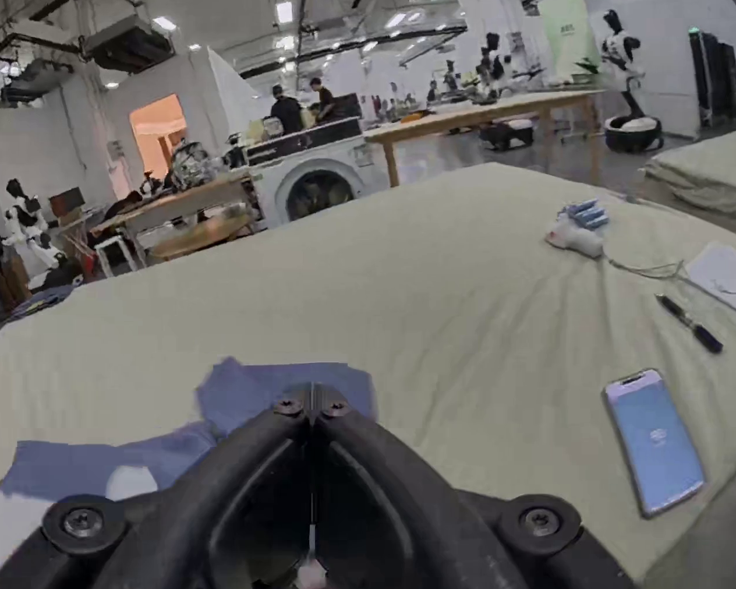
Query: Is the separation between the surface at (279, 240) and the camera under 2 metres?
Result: Yes.
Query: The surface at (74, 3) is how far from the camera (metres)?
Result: 2.497 metres.
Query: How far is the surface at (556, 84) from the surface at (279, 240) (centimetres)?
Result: 502.2 centimetres.
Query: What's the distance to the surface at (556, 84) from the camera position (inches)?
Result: 146.7 inches.
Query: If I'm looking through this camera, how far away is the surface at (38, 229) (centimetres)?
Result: 243.0 centimetres.
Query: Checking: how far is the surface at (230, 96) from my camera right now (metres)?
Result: 5.754 metres.
